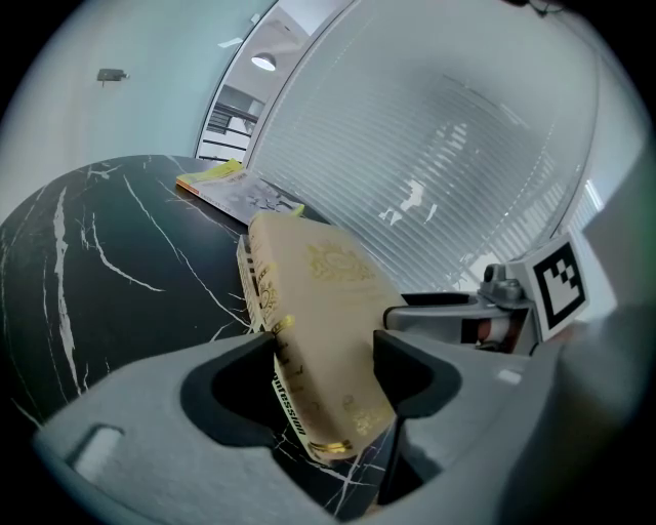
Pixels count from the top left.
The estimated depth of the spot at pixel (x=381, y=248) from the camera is 0.47 metres.
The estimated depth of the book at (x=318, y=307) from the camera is 0.11 metres.
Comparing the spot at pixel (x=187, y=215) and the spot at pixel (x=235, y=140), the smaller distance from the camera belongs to the spot at pixel (x=187, y=215).
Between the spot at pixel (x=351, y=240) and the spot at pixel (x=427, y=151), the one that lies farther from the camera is the spot at pixel (x=427, y=151).
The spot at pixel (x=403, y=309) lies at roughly 0.12 metres from the camera.
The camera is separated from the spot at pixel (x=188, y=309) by 0.12 metres.
